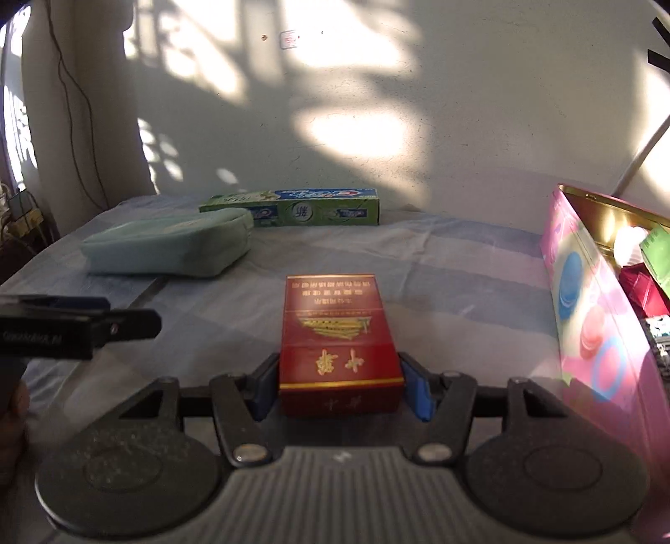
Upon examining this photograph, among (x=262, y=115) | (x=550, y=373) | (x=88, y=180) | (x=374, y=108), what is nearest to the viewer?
(x=550, y=373)

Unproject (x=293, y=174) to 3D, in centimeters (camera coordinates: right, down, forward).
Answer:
(-6.5, -15.0, 39.2)

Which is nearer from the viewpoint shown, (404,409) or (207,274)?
(404,409)

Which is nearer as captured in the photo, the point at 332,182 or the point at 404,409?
the point at 404,409

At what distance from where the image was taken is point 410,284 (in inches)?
8.75

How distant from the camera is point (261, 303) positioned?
211 mm

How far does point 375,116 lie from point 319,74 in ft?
0.28

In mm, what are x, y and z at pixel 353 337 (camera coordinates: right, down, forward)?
(4, 21, 131)

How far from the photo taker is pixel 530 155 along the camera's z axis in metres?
0.27

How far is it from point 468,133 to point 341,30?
18.3 centimetres

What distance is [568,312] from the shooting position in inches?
6.07

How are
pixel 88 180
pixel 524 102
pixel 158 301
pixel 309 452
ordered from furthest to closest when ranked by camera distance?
pixel 88 180, pixel 524 102, pixel 158 301, pixel 309 452

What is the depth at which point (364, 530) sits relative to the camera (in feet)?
0.12

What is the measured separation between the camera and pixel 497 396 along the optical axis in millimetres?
81

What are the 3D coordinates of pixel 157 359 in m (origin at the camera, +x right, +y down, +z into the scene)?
(-0.117, 0.046, 0.169)

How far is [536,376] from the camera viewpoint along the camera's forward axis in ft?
0.47

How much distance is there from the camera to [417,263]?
246mm

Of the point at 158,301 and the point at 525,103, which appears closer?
the point at 158,301

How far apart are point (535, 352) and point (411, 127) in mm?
264

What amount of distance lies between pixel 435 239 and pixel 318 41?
263 millimetres

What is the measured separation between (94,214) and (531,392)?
83.1 centimetres

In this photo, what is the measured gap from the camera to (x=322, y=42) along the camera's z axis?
0.27 metres

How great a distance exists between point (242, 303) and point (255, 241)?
0.10 meters
